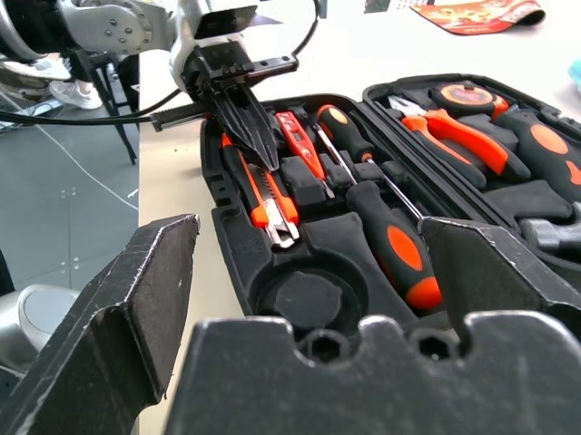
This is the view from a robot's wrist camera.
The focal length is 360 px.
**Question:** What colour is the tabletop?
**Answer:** The tabletop is a pale cream or off-white colour.

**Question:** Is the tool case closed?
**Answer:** No, it's open.

**Question:** Quick one: depth of point <561, 159>? (Unit: cm) Leave out the unit.
**Answer:** 24.4

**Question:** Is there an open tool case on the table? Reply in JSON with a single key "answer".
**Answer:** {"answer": "yes"}

**Question:** Can you tell how far the screwdrivers seen at <389, 226> is from the camera? (Unit: cm) Leave out the unit.
**Answer:** 20.7

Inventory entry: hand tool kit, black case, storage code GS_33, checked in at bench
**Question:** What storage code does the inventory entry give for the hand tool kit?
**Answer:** The storage code for the hand tool kit is GS_33.

